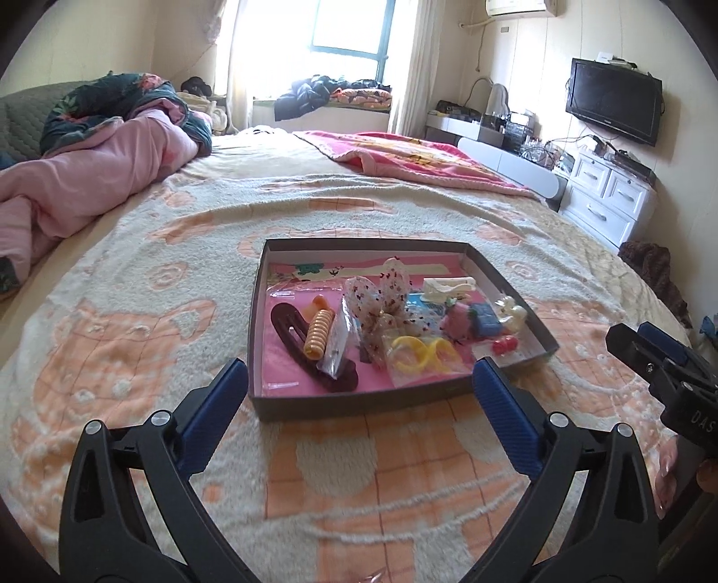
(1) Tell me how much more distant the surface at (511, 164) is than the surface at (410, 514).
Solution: By about 1.51m.
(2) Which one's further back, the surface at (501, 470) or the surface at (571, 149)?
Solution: The more distant is the surface at (571, 149).
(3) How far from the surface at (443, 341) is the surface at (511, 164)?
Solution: The distance is about 1.97m.
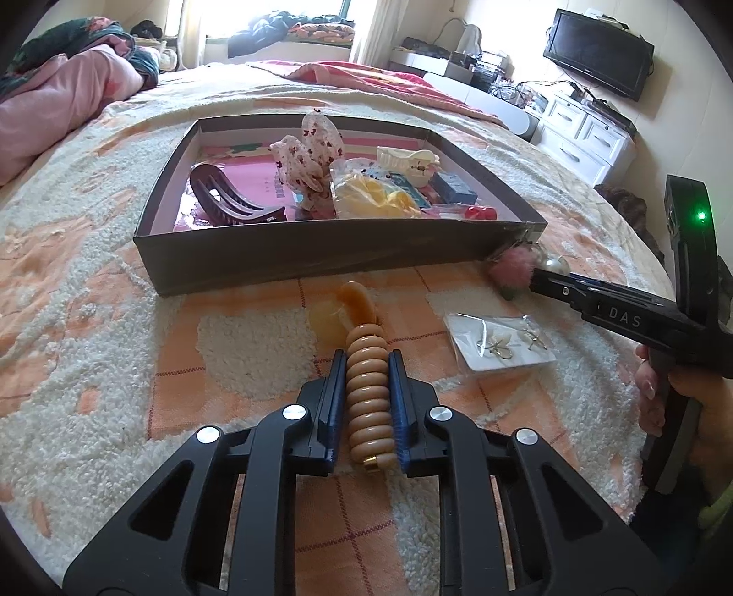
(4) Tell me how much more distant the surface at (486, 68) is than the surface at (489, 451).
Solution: By about 1.55m.
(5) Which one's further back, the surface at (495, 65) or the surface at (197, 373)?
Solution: The more distant is the surface at (495, 65).
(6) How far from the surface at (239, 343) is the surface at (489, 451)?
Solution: The distance is about 0.11m.
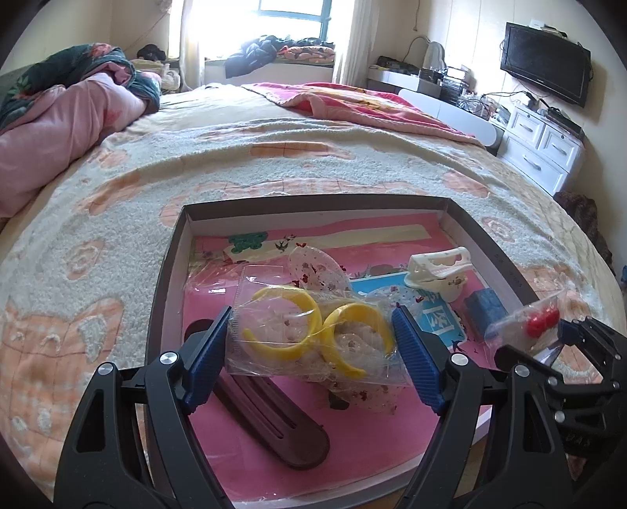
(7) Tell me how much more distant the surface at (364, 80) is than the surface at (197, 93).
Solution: By about 1.23m.
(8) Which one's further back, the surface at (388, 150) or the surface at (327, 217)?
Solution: The more distant is the surface at (388, 150).
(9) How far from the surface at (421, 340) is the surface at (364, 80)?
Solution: The distance is about 2.99m.
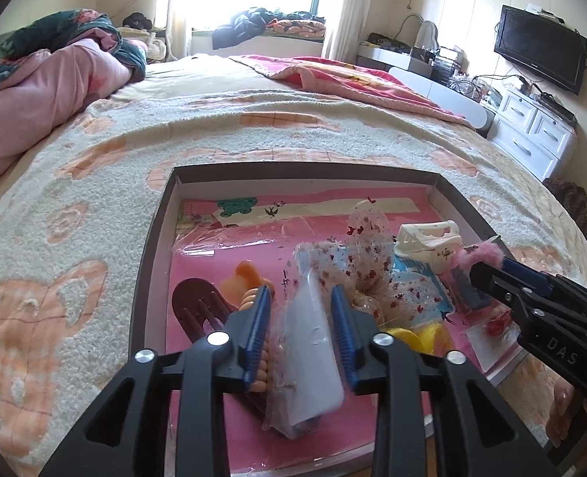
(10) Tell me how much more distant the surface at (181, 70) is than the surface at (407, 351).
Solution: By about 0.71m.
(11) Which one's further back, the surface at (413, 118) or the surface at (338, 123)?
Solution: The more distant is the surface at (413, 118).
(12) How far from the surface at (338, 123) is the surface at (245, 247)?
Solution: The distance is about 0.34m.
